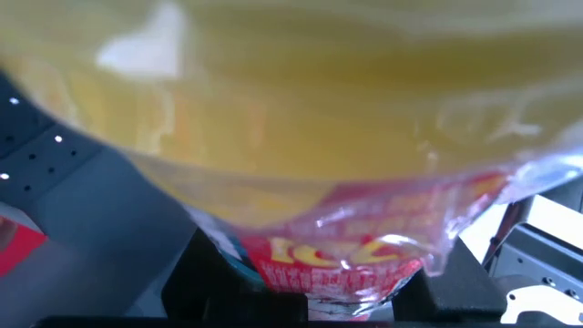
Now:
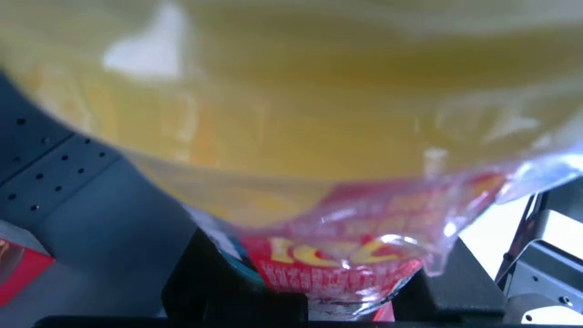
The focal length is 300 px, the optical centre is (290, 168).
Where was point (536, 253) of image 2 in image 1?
[521, 236]
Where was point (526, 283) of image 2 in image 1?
[510, 265]
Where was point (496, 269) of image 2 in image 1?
[483, 253]
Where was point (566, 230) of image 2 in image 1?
[550, 213]
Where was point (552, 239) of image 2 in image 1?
[537, 223]
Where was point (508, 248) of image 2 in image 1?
[495, 233]
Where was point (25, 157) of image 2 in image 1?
[18, 136]
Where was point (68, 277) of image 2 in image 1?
[60, 254]
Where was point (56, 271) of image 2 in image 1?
[48, 248]
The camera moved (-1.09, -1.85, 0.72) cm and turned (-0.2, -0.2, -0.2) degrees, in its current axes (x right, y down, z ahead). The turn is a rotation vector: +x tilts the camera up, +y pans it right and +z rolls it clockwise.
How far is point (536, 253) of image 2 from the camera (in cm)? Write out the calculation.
In image 1: (521, 236)
Lens distortion: small
Corrected for the turn = (521, 236) rotated by (0.2, 0.2, 0.2) degrees = (522, 236)
Shift in y = 236 - 253 = -17 px
Pixels from centre = 236 - 168 = 68 px
Depth = (focal length · move down - pixels from centre · move ahead) / shift = (300 · (-1.85) - 68 · 0.72) / (-17) = (-555 - 48.96) / (-17) = -603.96 / (-17) = 35.5 cm
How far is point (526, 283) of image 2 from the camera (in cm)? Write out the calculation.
In image 1: (510, 265)
Lens distortion: small
Corrected for the turn = (510, 265) rotated by (0.2, 0.2, 0.2) degrees = (511, 265)
Shift in y = 265 - 283 = -18 px
Pixels from centre = 265 - 168 = 97 px
Depth = (focal length · move down - pixels from centre · move ahead) / shift = (300 · (-1.85) - 97 · 0.72) / (-18) = (-555 - 69.84) / (-18) = -624.84 / (-18) = 34.7 cm
